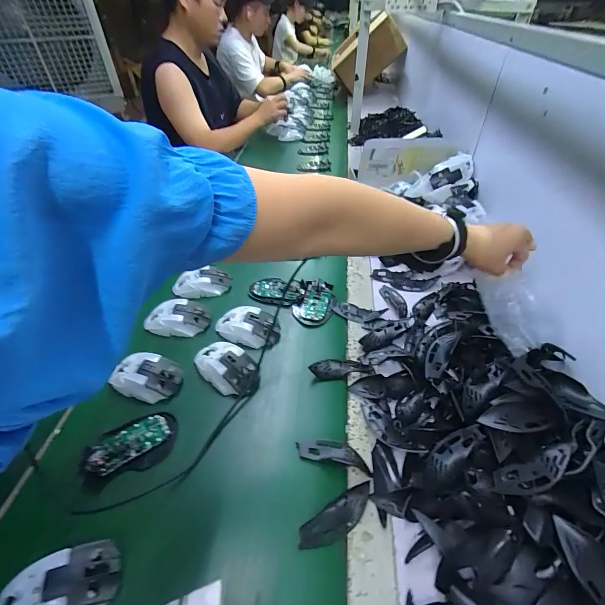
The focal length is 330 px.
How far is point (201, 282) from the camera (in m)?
0.653
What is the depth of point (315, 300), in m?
0.636
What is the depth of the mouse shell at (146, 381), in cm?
50.6
